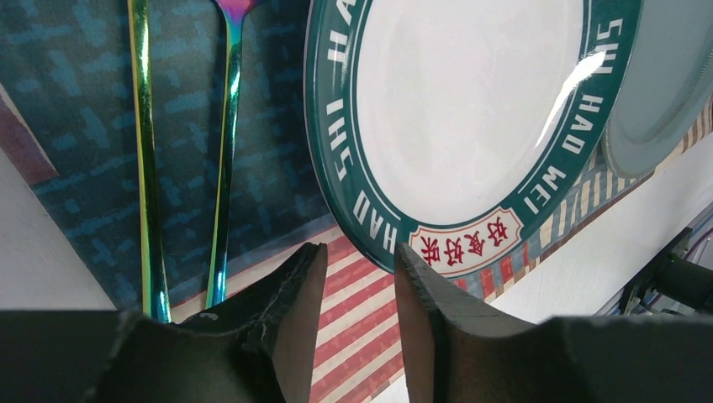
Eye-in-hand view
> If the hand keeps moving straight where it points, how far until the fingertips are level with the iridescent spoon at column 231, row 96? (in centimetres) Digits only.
1.9
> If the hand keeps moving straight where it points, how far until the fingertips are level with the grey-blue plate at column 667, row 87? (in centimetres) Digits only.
17.9
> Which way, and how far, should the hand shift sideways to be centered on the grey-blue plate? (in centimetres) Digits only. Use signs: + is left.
-24.7
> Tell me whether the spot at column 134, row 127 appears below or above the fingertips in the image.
above
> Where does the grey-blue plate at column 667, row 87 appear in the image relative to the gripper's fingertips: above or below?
above
